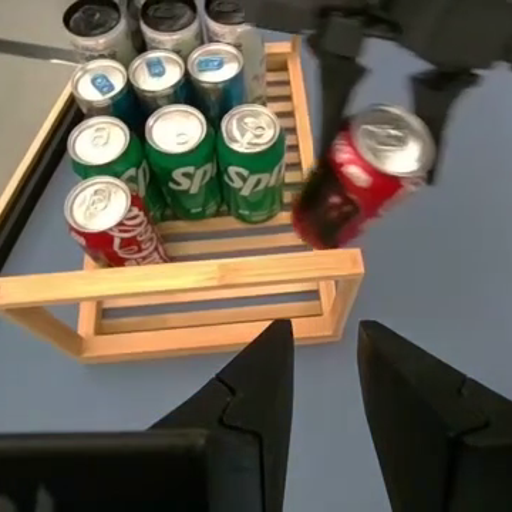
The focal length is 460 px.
Q: Suppose the green can near x=252, y=135 and the red cola can near x=374, y=168 swapped spots. In the image, which side of the red cola can near x=374, y=168 would the green can near x=252, y=135 then be on: left or right?
A: right
Q: Nudging the red cola can near x=374, y=168 sideways with fingers on its left side in the camera's view: away from the gripper or toward the gripper?
A: away from the gripper
